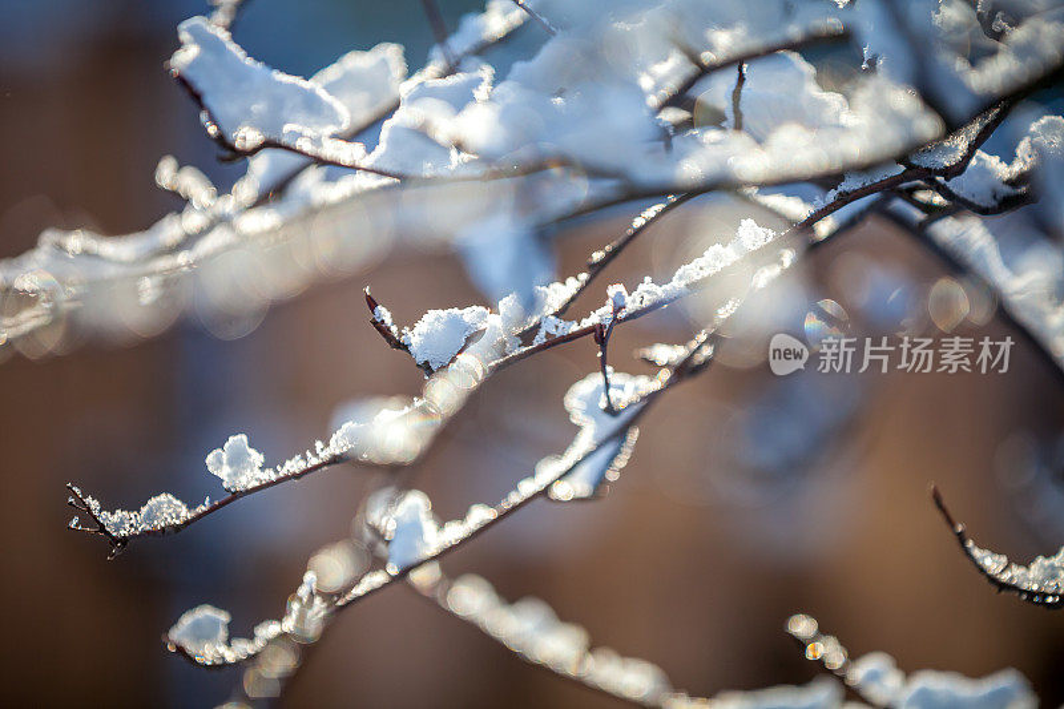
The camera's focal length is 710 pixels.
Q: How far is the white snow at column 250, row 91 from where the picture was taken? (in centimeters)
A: 22.0 cm
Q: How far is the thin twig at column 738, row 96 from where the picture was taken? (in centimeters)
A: 23.2 cm
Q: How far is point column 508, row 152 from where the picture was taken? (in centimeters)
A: 23.0 cm
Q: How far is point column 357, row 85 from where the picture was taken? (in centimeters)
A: 26.3 cm
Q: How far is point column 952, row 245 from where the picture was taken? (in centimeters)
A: 29.5 cm
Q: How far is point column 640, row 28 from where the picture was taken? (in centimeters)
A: 23.7 cm
